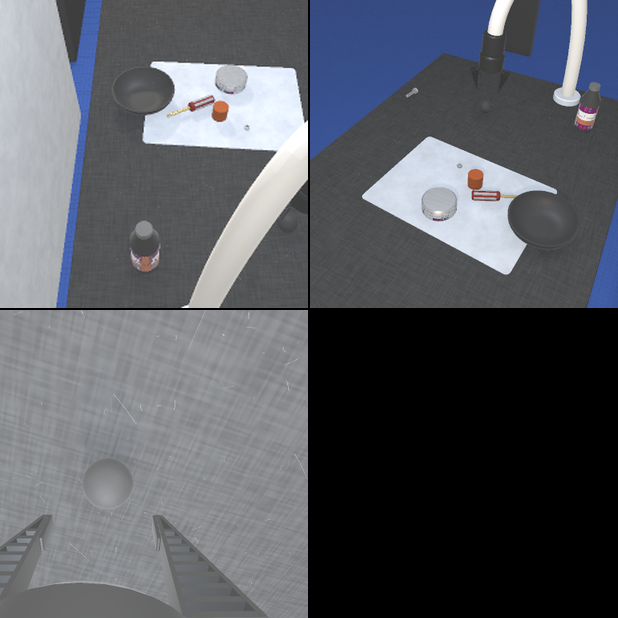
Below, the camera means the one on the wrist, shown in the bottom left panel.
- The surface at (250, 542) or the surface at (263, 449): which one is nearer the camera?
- Of the surface at (250, 542) and the surface at (263, 449), the camera is closer to the surface at (263, 449).
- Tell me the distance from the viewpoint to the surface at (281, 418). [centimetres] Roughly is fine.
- The surface at (281, 418) is at a depth of 21 centimeters.
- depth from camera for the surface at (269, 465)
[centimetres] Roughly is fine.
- The surface at (269, 465) has a depth from the camera of 23 centimeters.
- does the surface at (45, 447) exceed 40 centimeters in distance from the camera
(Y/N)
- N
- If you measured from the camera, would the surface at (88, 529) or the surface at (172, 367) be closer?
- Of the surface at (88, 529) and the surface at (172, 367), the camera is closer to the surface at (172, 367).
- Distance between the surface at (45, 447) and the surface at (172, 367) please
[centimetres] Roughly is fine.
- The real-world distance between the surface at (45, 447) and the surface at (172, 367) is approximately 12 centimeters.
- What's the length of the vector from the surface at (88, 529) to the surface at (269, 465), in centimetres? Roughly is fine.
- distance from the surface at (88, 529) to the surface at (269, 465) is roughly 18 centimeters
